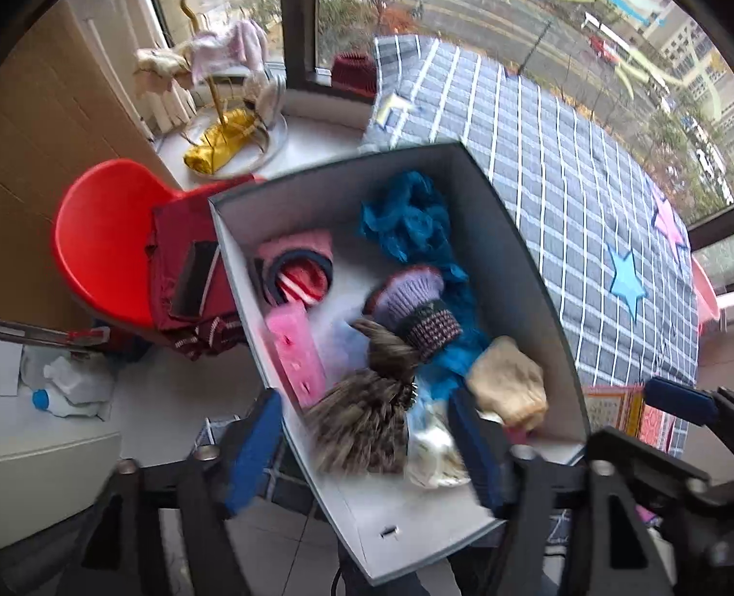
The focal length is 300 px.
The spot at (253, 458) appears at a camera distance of 0.077 metres.
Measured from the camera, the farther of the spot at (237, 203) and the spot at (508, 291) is the spot at (508, 291).
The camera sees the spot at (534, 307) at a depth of 0.205 metres.
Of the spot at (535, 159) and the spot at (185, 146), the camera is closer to the spot at (535, 159).
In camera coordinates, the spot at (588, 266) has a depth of 0.323 metres.
